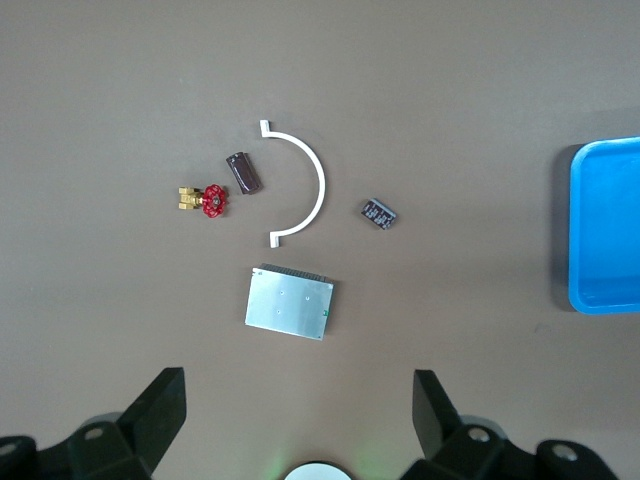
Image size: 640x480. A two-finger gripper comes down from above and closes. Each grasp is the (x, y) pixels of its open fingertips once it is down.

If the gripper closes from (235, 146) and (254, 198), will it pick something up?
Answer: Yes

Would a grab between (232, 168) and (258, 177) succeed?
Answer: No

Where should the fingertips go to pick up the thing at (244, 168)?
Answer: [[232, 179], [258, 166]]

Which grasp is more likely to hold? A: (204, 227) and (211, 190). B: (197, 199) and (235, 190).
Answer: B

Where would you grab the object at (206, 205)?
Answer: [[213, 180], [216, 219]]

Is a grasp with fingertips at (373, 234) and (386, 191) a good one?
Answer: Yes

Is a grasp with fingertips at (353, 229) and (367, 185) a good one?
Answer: No

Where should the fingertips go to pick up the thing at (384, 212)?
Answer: [[368, 226], [388, 200]]

